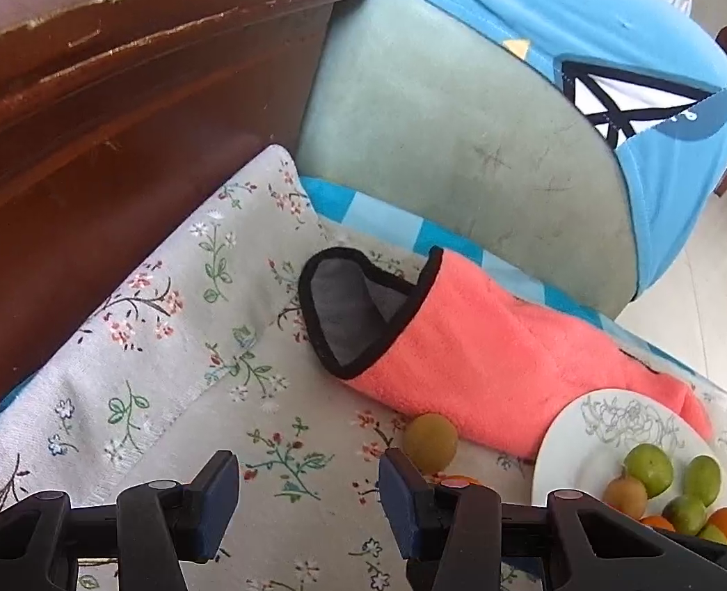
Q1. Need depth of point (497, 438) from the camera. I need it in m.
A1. 0.26

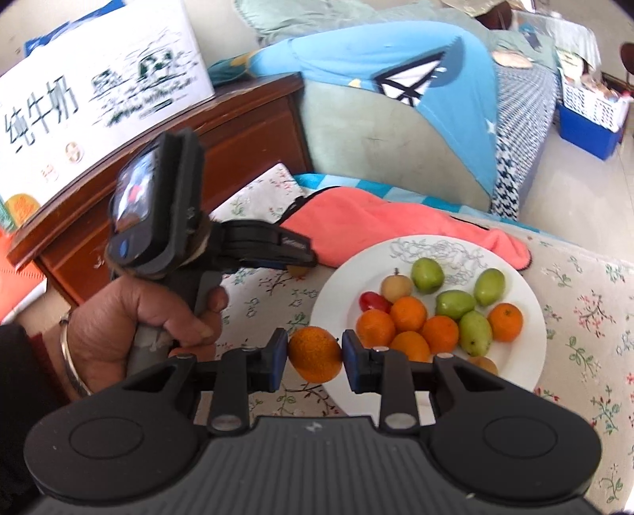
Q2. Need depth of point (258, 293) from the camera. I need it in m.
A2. 0.31

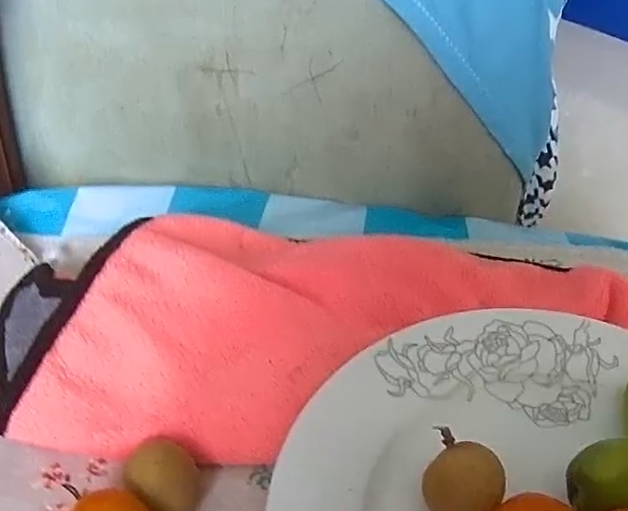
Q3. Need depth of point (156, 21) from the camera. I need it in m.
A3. 0.36

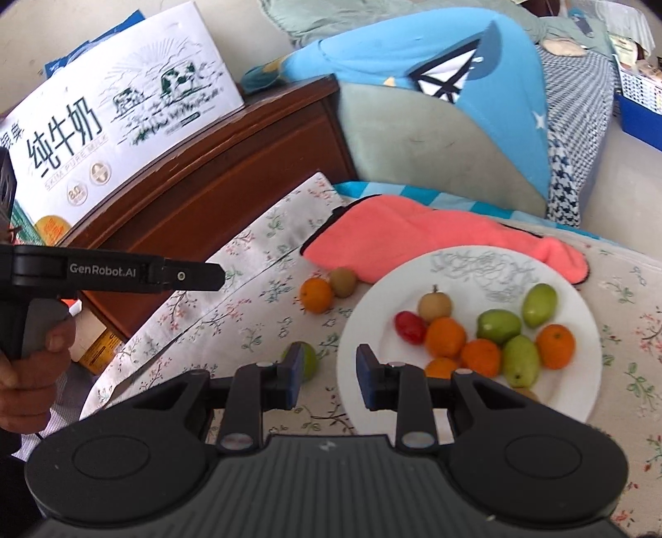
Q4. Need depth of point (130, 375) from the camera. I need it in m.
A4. 0.32

